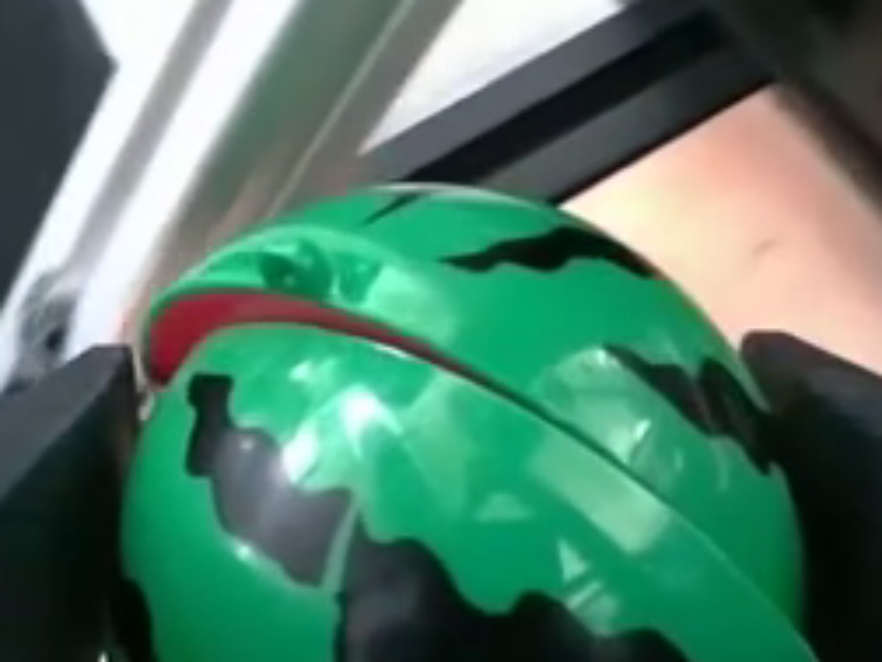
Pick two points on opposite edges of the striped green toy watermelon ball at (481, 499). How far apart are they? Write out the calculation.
Real span ~ 4.8 cm
Opposite edges: (127, 499), (789, 499)
Apparent span = 789 - 127 = 662 px
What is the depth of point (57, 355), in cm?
15.3
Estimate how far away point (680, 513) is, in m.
0.074
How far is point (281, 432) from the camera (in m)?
0.074
